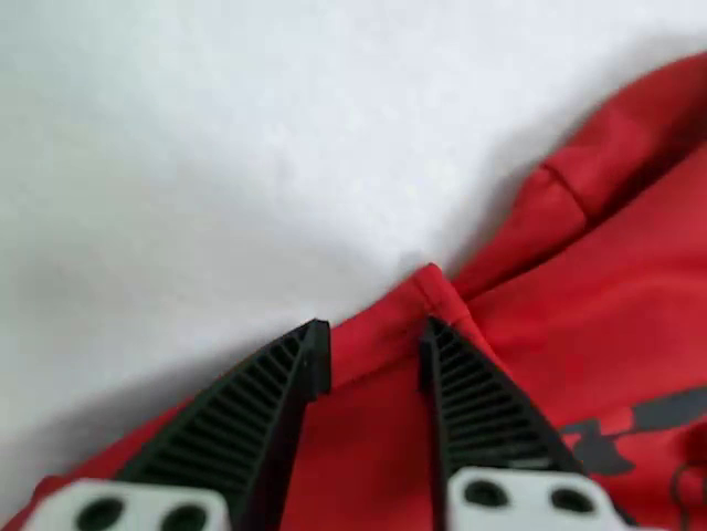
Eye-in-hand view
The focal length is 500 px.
point (294, 55) camera distance (centimeters):
12.1
point (230, 481) camera distance (centimeters):
8.1
point (377, 51) camera distance (centimeters):
12.2
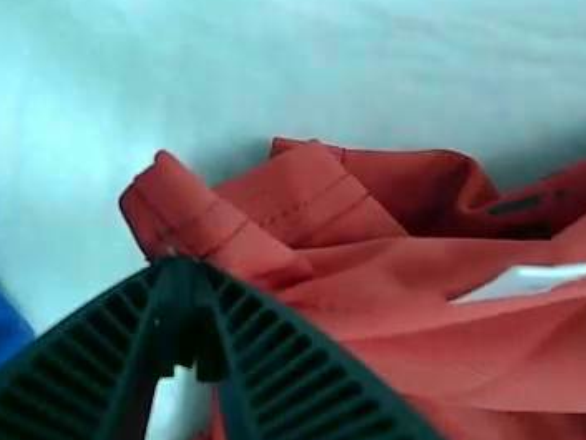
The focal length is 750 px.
point (120, 44) camera distance (centimeters):
18.0
point (371, 145) camera distance (centimeters):
19.5
point (444, 15) camera distance (centimeters):
18.3
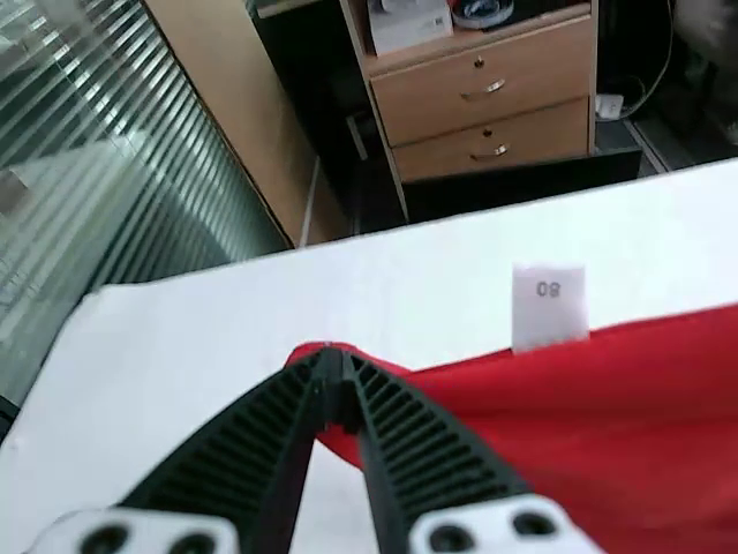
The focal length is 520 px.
point (377, 417) camera distance (centimeters):
10.3
point (164, 386) camera distance (centimeters):
55.1
point (369, 58) camera distance (centimeters):
132.4
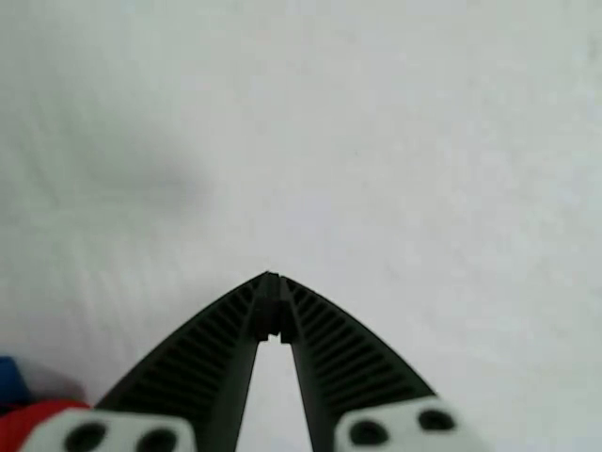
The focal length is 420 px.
point (83, 185) camera distance (centimeters):
16.3
point (460, 388) camera distance (centimeters):
19.0
point (267, 86) camera distance (centimeters):
15.0
